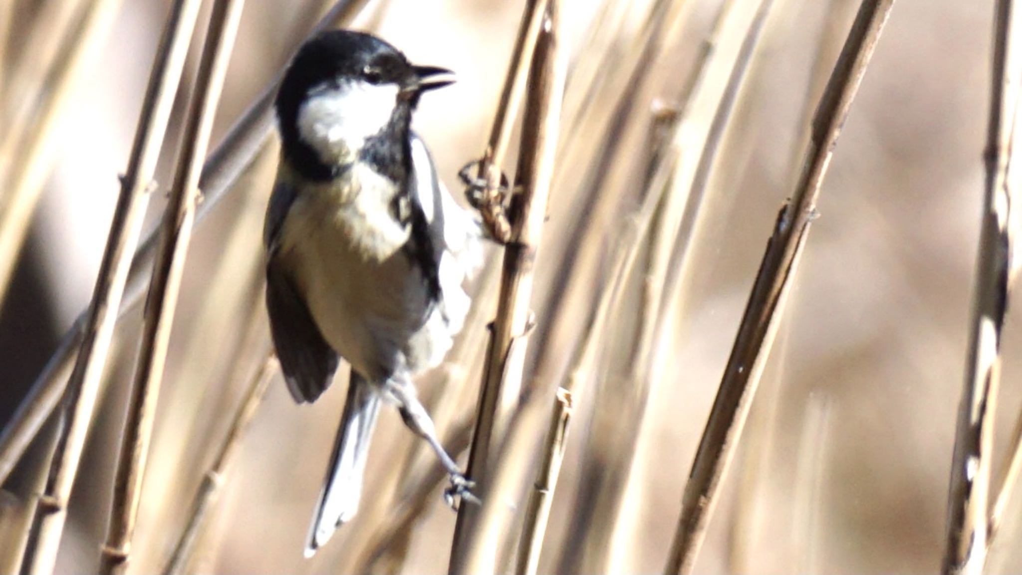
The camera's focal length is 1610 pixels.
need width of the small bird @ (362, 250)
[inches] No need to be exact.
Approximately 2 inches

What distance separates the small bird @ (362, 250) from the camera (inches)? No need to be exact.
Approximately 14 inches

